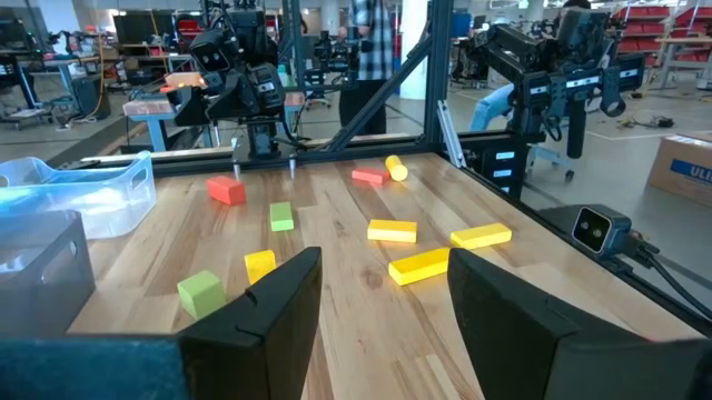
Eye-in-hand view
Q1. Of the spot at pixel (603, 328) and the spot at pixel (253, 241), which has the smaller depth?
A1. the spot at pixel (603, 328)

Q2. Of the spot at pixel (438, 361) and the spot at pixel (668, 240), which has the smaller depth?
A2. the spot at pixel (438, 361)

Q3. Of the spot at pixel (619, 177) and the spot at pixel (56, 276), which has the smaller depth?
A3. the spot at pixel (56, 276)

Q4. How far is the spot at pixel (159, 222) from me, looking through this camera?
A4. 518 mm

